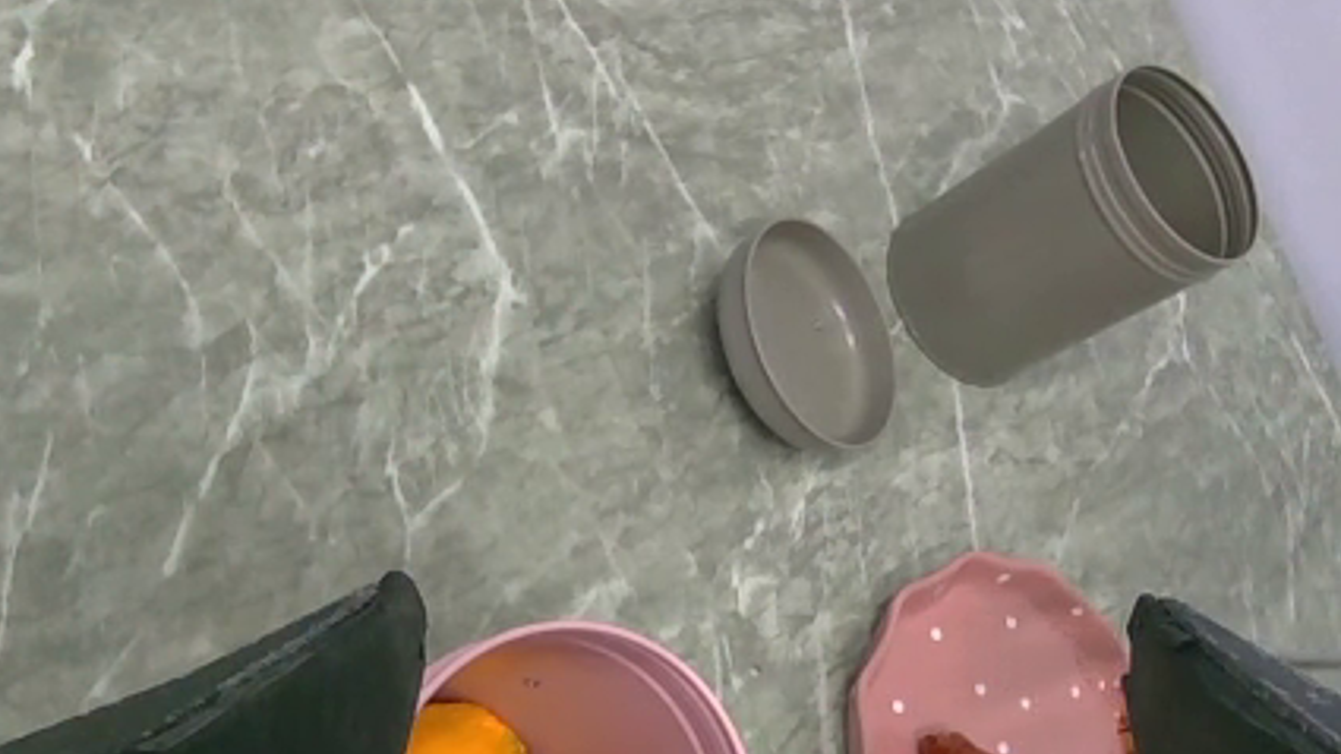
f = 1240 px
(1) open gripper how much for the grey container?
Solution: 9.6 cm
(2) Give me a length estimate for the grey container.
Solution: 18.2 cm
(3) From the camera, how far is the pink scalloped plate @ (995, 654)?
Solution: 60.4 cm
